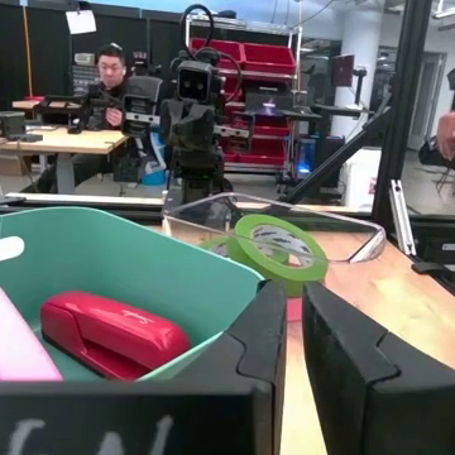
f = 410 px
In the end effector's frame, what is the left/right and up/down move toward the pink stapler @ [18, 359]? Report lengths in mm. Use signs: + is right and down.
[-166, 112]

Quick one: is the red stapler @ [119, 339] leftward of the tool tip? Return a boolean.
true

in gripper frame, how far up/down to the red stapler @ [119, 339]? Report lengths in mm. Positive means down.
139

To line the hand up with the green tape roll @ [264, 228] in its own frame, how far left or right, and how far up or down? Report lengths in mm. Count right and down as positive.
[-4, 117]

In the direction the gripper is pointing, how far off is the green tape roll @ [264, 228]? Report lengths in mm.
390

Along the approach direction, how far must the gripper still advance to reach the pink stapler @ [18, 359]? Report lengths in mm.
121

